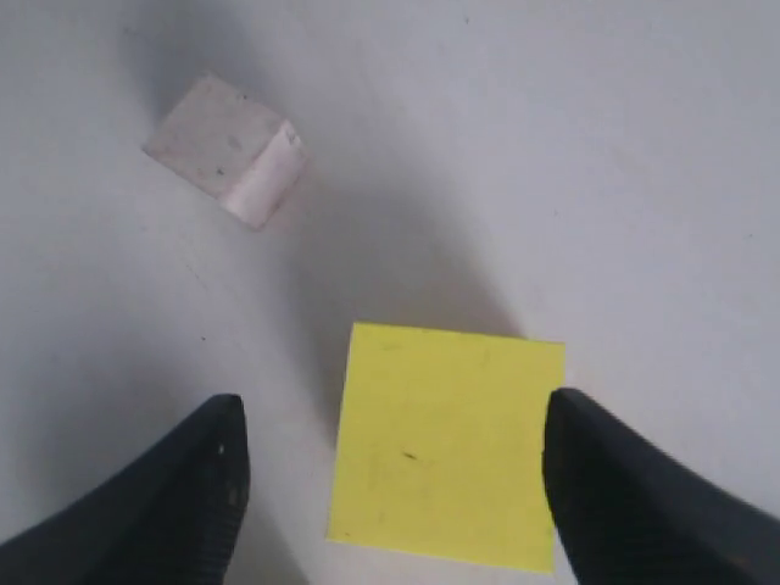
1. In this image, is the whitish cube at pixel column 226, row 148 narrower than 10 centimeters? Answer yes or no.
yes
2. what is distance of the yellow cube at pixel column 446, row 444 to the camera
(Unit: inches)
6.6 inches
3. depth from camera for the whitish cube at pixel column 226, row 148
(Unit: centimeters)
22.3 centimeters
